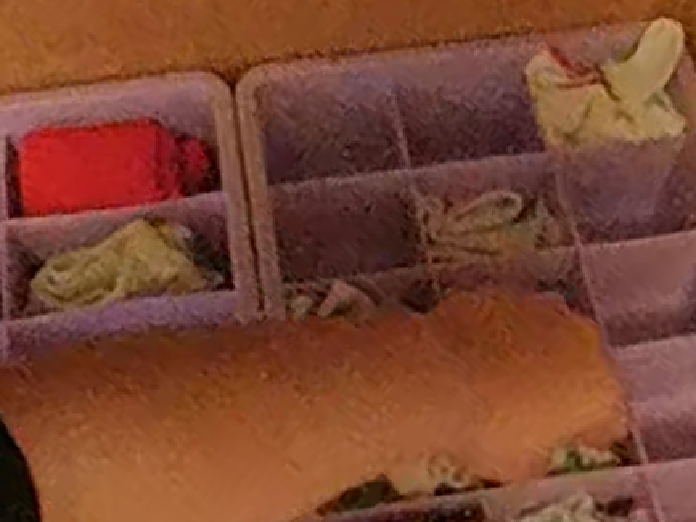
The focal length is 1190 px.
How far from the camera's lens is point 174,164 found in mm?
605

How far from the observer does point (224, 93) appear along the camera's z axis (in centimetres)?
60.7

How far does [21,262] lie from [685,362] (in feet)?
1.097

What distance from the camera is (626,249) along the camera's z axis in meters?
0.567

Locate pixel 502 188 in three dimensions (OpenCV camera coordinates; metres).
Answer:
(0.079, -0.037, 0.612)

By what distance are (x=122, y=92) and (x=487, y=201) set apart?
0.197m

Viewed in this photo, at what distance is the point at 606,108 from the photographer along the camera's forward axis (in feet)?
2.022

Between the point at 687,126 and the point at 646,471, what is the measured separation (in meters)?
0.191

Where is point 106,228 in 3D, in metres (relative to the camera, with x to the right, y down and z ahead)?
(-0.120, -0.016, 0.591)

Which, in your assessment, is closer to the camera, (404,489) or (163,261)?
(404,489)

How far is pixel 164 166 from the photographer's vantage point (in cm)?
60.7

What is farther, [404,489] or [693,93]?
[693,93]

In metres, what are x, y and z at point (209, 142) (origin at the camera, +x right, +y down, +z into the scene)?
(-0.070, -0.060, 0.604)

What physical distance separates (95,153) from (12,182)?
0.146 ft

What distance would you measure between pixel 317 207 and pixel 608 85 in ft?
0.545

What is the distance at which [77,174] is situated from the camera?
611 millimetres

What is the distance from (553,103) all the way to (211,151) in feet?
0.587

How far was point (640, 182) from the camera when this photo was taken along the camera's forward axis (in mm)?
616

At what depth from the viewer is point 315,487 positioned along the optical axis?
513 mm

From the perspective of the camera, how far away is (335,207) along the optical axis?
593 mm

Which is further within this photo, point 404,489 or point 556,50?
point 556,50
